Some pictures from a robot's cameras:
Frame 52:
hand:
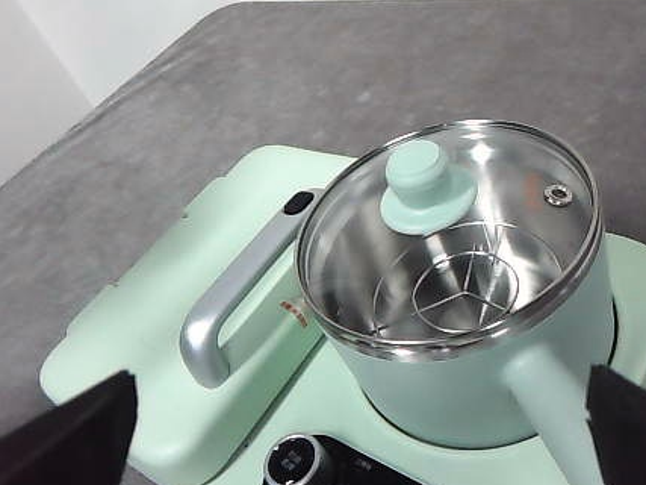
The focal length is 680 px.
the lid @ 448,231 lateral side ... Right
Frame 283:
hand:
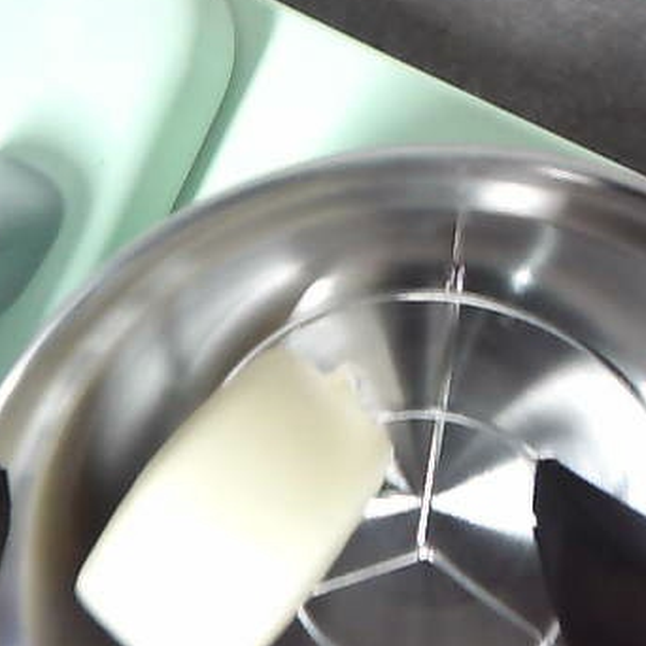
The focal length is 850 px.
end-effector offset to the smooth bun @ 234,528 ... Left by 0.7 cm, down by 1.5 cm, forward by 1.2 cm
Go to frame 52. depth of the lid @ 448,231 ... 34.9 cm
